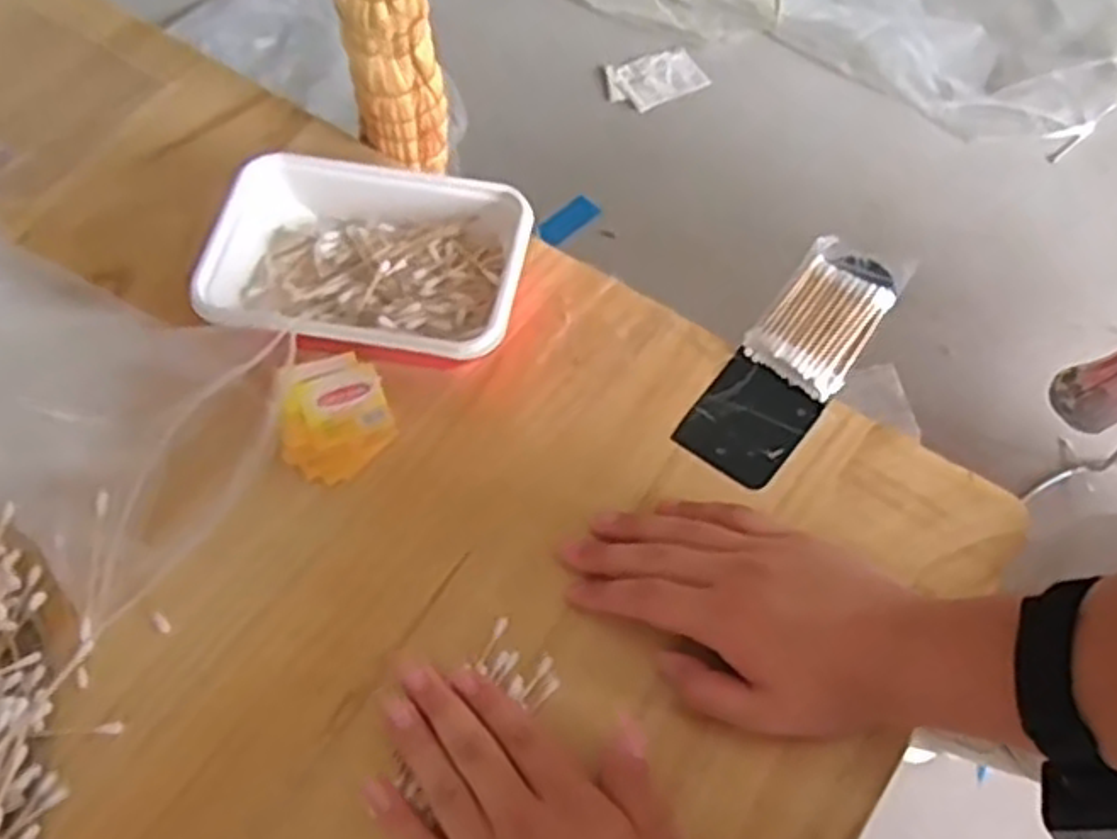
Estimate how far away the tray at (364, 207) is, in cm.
55.0
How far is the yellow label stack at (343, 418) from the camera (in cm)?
52.5
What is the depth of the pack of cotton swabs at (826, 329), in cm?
56.2
